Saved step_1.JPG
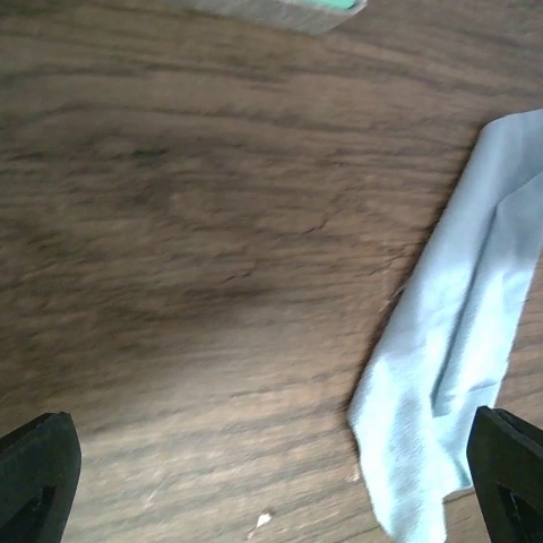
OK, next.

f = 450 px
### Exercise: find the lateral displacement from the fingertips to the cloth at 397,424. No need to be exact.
Right 0.04 metres

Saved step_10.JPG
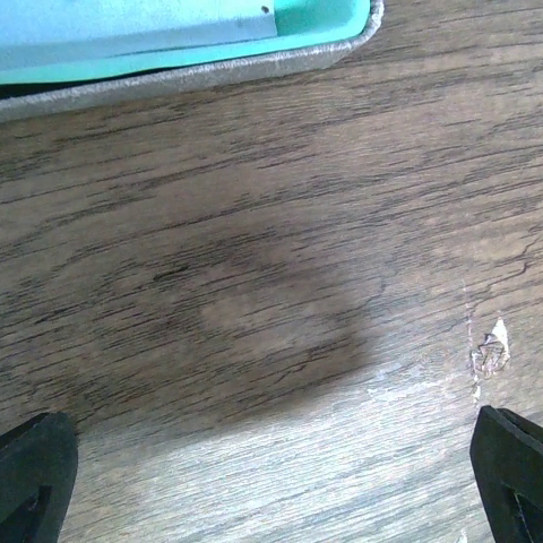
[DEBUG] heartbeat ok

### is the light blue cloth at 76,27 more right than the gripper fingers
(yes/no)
No

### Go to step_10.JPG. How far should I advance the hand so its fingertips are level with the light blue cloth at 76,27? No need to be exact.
0.03 metres

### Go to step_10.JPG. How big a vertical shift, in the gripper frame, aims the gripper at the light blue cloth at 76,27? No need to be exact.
Up 0.08 metres

